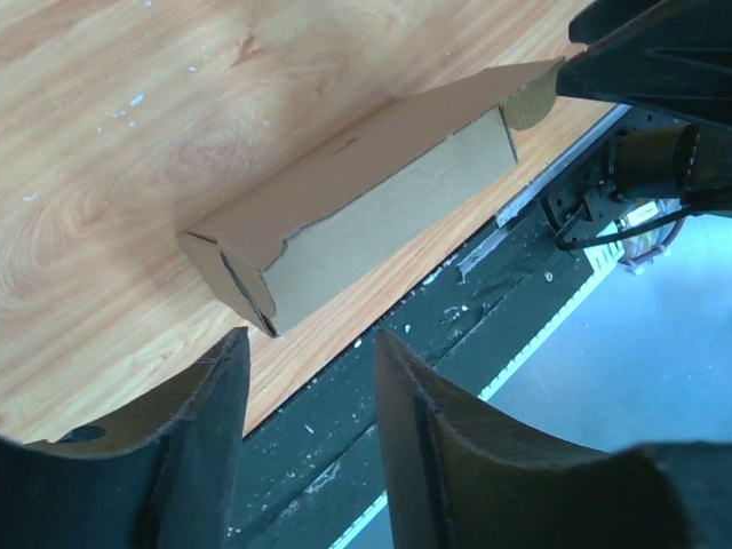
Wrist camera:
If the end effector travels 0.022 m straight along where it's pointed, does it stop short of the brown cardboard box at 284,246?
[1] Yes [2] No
[1]
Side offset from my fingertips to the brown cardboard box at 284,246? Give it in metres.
Left: 0.011 m
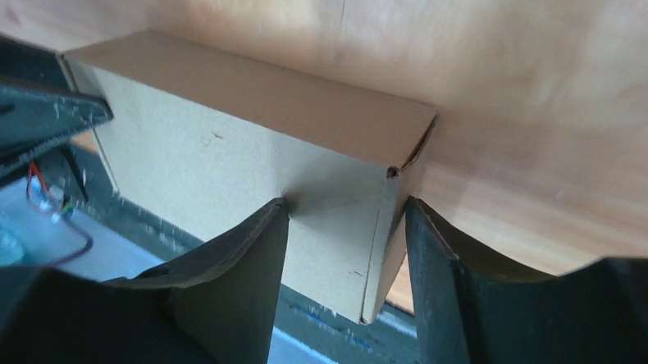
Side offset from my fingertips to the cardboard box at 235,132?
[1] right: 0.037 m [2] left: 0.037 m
[2]
